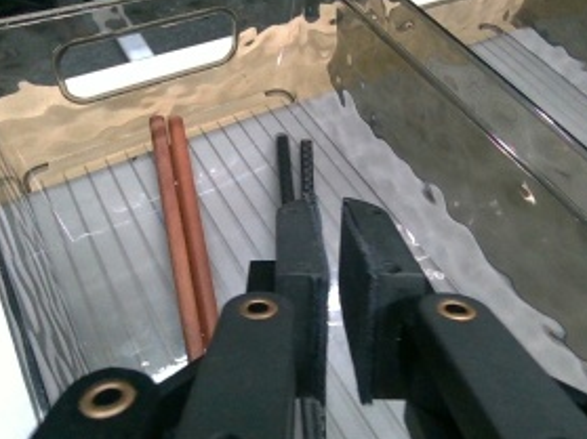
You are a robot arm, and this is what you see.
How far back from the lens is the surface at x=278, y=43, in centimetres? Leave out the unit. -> 23.4
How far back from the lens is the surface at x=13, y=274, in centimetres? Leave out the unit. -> 11.7
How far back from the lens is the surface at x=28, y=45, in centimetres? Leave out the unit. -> 17.0
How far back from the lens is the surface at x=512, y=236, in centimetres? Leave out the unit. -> 16.7
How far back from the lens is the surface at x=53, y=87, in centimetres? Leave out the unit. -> 19.0
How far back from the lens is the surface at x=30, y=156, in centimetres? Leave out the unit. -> 20.7
